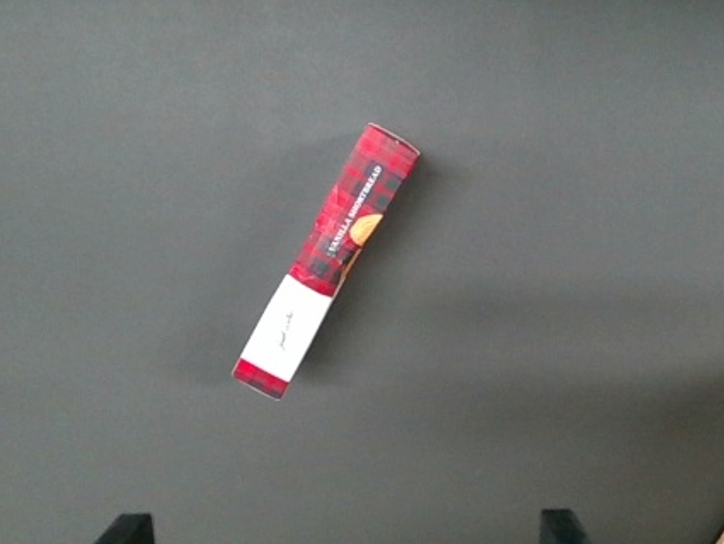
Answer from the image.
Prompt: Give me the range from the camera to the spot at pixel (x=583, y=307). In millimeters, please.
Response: It's roughly 563 mm from the lens.

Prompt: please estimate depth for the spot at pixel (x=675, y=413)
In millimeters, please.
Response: It's 581 mm away.

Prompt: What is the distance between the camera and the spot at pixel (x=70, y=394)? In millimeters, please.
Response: That's 593 mm.

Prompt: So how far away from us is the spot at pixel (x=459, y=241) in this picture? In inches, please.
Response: About 22 in.

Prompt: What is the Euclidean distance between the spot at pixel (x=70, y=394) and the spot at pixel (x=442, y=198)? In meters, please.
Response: Close to 0.37 m.

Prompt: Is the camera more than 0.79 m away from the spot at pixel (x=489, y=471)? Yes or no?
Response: No.

